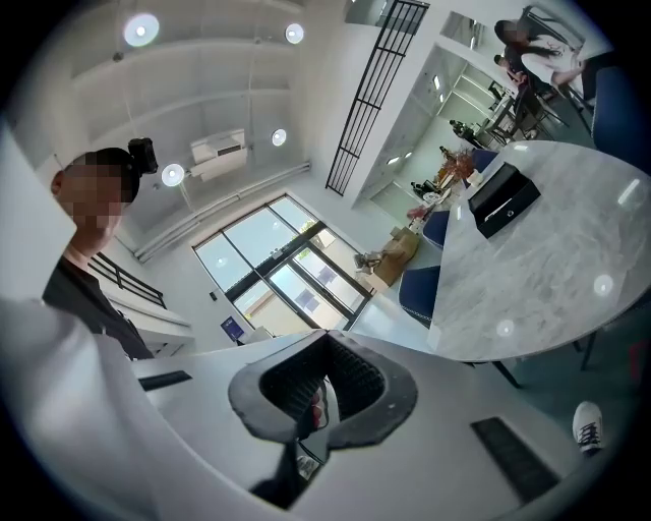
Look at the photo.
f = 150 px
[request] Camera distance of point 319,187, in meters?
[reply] Roughly 5.287 meters.
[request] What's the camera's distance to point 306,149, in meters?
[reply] Roughly 4.701 meters.
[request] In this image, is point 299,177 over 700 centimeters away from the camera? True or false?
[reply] False.
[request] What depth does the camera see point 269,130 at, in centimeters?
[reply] Roughly 370.3 centimeters.
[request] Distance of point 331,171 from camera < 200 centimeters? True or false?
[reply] False.
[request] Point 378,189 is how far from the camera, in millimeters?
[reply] Roughly 5608 millimeters.
